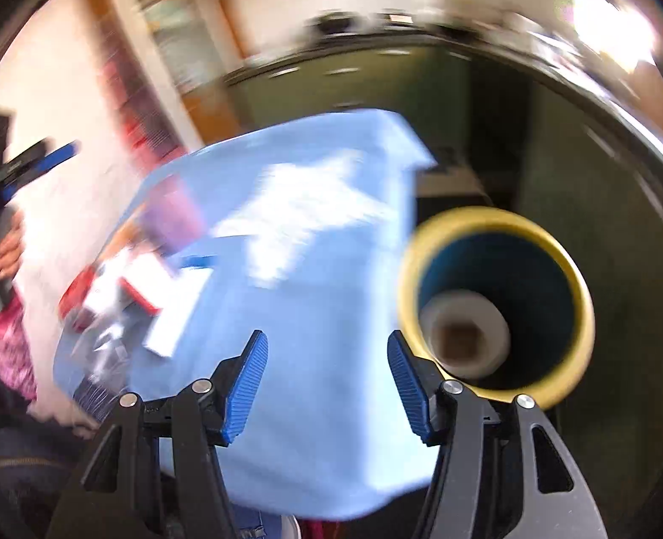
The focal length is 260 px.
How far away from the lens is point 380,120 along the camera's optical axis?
368 mm

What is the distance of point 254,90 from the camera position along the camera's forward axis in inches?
50.33

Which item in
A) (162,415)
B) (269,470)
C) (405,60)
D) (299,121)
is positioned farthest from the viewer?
(405,60)

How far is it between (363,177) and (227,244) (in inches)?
7.33

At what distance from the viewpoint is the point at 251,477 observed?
139mm

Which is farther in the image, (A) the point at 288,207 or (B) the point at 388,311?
(A) the point at 288,207

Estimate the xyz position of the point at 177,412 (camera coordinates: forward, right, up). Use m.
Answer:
(0.059, -0.045, -0.043)

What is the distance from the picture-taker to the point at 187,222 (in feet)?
0.970

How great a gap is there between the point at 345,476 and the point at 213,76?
1.697 m

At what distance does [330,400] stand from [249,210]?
0.258 metres

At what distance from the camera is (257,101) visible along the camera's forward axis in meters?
1.337

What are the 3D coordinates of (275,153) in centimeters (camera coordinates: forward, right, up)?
(40.6, -9.4, 19.7)

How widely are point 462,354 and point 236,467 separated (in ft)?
1.157

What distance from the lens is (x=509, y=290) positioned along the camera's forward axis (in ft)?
1.038

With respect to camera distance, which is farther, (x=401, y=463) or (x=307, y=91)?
(x=307, y=91)

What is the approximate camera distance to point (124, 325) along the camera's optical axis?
26.3 cm

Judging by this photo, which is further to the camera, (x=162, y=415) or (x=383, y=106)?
(x=383, y=106)

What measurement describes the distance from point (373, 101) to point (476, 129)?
0.641 metres

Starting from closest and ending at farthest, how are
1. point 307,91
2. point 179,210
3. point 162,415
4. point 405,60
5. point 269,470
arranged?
1. point 162,415
2. point 269,470
3. point 179,210
4. point 405,60
5. point 307,91

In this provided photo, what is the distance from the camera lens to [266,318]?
0.727 ft

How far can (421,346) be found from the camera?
0.217 m

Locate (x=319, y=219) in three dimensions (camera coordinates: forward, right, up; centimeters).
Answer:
(28.3, -1.3, 5.5)

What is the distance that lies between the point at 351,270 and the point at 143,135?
4.294 feet
